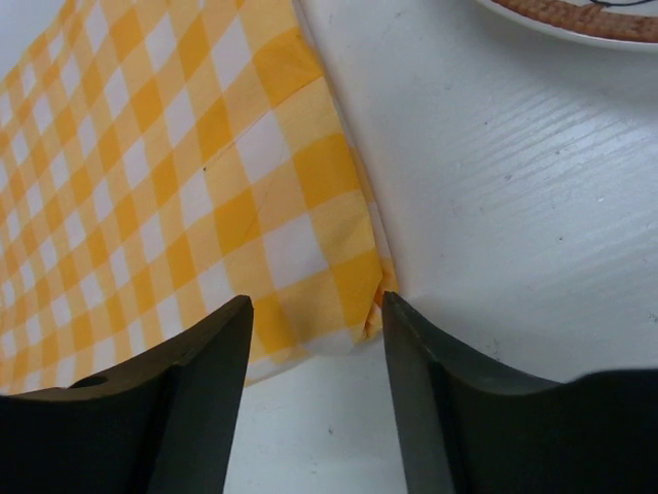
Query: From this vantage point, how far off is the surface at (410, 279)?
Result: Close to 0.174 m.
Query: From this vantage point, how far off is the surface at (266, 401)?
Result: Close to 0.225 m.
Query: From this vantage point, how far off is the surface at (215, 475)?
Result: Close to 0.103 m.
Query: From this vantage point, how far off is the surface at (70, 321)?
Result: Close to 0.321 m.
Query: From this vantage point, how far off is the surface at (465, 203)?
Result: Close to 0.160 m.
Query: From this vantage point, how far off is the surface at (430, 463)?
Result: Close to 0.082 m.
